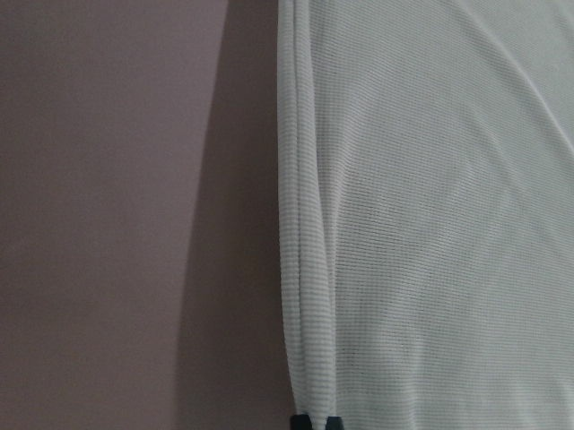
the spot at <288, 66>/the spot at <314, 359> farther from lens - The spot at <288, 66>.
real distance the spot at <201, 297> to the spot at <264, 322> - 1.3 inches.
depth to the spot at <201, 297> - 7.4 inches.
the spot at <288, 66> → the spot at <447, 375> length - 7.4 inches.
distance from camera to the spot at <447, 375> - 9.2 inches.
